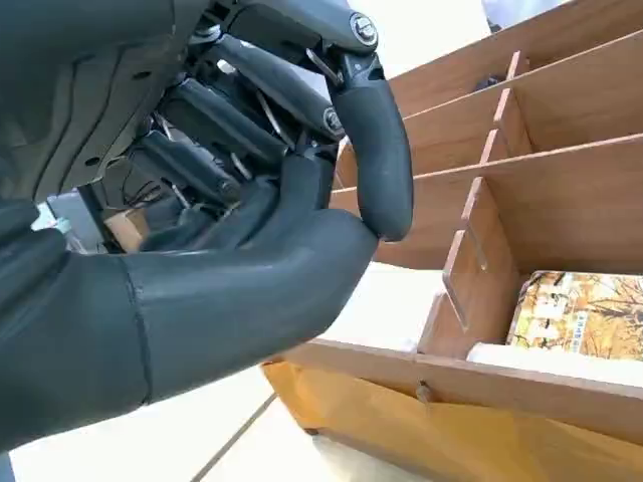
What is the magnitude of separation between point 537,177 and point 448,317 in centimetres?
6.0

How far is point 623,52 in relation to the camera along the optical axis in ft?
0.511

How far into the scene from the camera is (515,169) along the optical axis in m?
0.156

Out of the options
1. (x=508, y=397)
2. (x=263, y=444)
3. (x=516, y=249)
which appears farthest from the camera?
(x=263, y=444)

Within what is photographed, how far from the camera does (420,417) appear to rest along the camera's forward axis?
151mm

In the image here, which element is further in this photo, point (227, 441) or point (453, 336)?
point (227, 441)

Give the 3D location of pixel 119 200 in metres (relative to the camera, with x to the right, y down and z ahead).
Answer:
(-0.487, -0.098, 1.074)

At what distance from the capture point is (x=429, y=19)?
0.426 meters

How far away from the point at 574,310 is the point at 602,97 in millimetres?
87

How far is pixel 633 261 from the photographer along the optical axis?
0.483 feet

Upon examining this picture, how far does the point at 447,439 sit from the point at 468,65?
0.588 ft

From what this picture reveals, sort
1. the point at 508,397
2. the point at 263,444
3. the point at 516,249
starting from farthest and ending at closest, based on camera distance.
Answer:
1. the point at 263,444
2. the point at 516,249
3. the point at 508,397

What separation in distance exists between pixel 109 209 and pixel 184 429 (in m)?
0.901

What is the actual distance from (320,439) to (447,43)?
0.399m

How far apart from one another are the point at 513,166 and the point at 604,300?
2.22 inches

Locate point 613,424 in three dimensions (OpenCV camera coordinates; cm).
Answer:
(6.8, 4.3, 9.7)

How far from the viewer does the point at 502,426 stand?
12.4cm

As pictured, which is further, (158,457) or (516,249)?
(158,457)

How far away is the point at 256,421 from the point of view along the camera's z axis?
26.7cm

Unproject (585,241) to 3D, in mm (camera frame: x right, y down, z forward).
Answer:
(97, 0, 155)

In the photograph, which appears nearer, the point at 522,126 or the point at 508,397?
the point at 508,397

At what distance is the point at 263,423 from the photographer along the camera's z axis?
0.263 metres

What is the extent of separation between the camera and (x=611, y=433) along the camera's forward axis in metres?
0.099
